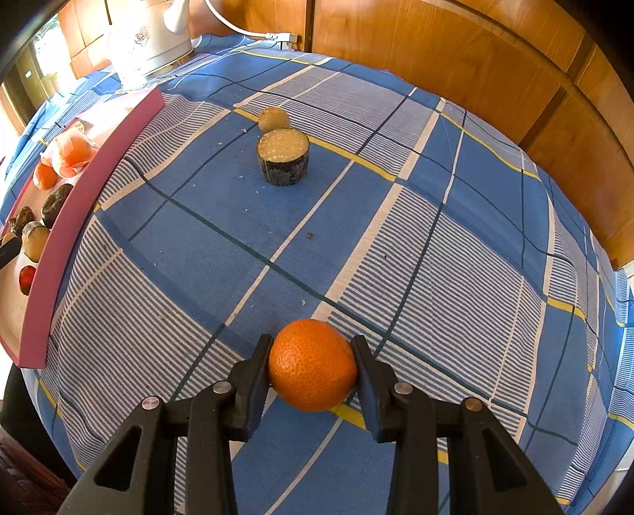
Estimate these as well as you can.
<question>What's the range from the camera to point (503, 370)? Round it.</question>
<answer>It's roughly 12 centimetres from the lens.</answer>
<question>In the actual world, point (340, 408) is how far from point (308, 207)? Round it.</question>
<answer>Somewhere around 12 centimetres.</answer>
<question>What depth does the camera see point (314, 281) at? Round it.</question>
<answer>Its depth is about 14 centimetres.</answer>
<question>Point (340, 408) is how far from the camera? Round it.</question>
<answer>That's 11 centimetres.</answer>
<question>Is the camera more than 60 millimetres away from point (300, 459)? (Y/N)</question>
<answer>Y</answer>
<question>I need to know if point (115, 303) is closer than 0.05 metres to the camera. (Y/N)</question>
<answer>N</answer>
